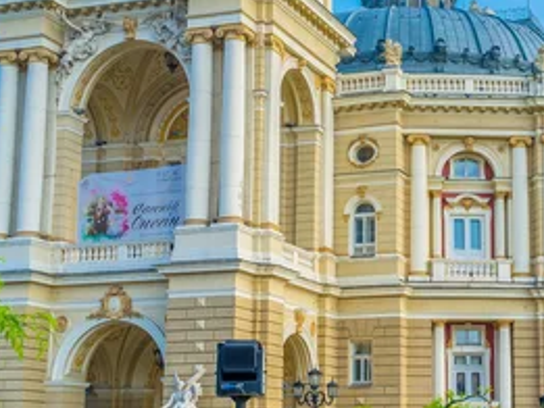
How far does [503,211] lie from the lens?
1857 inches

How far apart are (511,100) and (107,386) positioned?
59.2 feet

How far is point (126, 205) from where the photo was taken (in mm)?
43250

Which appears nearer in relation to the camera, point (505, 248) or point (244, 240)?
point (244, 240)

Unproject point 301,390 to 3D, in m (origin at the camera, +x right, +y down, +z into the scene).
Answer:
(0.97, 6.18, 42.47)

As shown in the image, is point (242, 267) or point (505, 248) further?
point (505, 248)

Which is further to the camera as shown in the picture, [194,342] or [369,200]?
[369,200]

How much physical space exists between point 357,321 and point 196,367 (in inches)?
359

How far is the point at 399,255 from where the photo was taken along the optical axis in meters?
45.7

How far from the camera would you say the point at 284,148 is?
45821 millimetres

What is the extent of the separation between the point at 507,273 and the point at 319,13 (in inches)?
460

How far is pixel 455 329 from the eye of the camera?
152ft

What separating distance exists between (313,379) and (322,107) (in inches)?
576

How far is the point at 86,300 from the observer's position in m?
41.9

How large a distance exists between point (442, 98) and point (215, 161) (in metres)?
10.4

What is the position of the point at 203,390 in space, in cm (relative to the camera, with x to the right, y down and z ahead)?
(-203, 555, 3840)

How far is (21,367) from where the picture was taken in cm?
4133

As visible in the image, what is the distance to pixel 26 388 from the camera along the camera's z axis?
41.2 m

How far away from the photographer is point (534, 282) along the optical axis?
1809 inches

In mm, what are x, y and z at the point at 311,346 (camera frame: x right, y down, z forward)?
(1377, 4953, 44399)

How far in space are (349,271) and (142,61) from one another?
10790 millimetres
